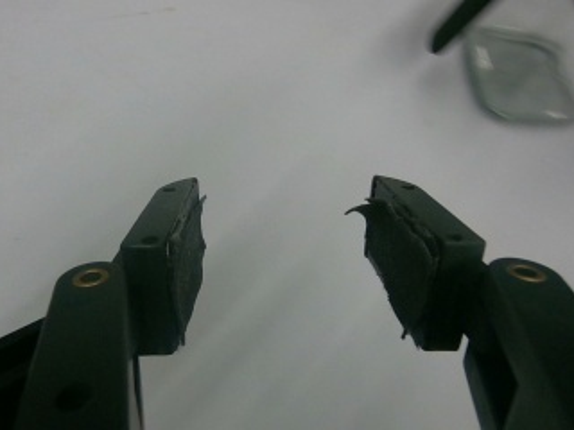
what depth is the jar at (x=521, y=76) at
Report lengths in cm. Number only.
23.6

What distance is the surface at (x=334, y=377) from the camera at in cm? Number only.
16.1

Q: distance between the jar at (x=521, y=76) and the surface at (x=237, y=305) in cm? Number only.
21.0

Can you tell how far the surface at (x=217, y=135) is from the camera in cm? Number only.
18.8

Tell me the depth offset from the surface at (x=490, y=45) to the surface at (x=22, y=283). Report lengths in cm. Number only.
-8.9

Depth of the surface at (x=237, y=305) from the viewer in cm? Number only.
16.3

